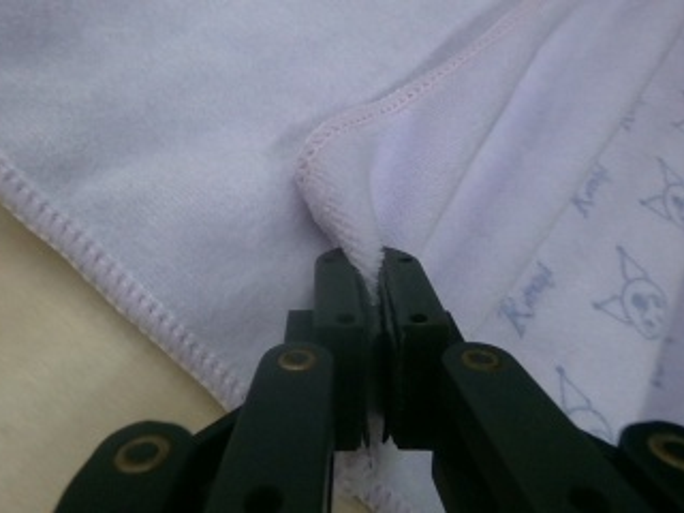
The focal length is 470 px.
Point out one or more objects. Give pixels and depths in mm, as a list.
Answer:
- towel (336, 201): 114 mm

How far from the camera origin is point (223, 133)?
12.3 centimetres

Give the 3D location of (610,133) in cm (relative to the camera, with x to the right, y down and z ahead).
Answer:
(11.4, -5.2, 20.2)

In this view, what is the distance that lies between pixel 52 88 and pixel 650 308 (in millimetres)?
206

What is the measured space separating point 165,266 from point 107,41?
6.2 cm

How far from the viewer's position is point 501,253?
15.4cm

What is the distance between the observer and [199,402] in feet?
0.31

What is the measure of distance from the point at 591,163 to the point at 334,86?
112mm

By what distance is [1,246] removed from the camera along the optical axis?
0.314ft

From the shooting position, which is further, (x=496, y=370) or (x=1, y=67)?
(x=1, y=67)

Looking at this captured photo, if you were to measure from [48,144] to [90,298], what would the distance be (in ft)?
0.11

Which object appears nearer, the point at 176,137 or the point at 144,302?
the point at 144,302

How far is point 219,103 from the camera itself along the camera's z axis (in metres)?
0.13

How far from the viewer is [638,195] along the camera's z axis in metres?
0.20

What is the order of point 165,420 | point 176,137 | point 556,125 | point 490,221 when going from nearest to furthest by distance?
point 165,420 < point 176,137 < point 490,221 < point 556,125

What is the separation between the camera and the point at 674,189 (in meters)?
0.21

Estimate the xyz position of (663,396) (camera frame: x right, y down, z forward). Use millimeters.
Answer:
(116, 51, 172)

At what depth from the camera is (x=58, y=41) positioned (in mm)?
105
